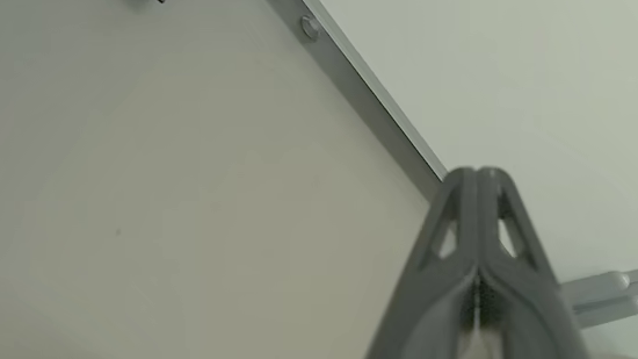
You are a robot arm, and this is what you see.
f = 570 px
What's the camera depth reading for pixel x=577, y=282? I need it in cm. Number only.
Answer: 92.3
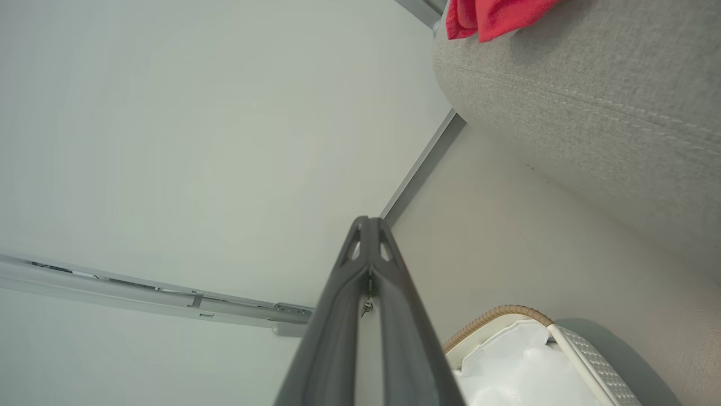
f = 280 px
What's the camera depth reading for pixel x=617, y=53? I need it in cm. Number only.
Answer: 15.7
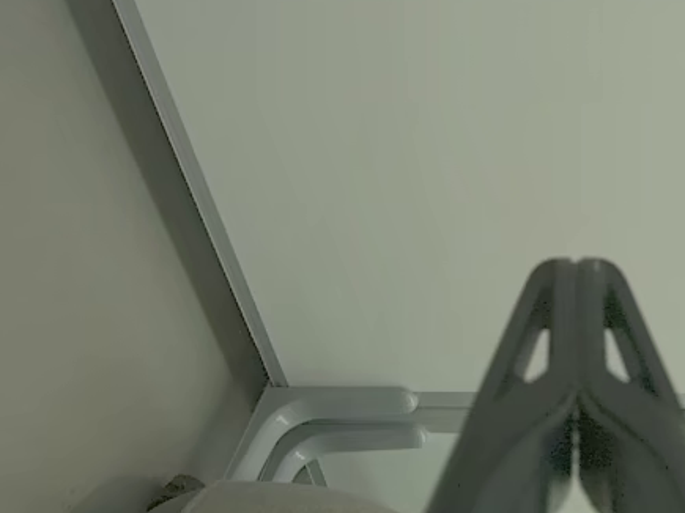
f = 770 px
What's the camera depth reading for pixel x=260, y=150? I need it in cm. Number only.
Answer: 83.1
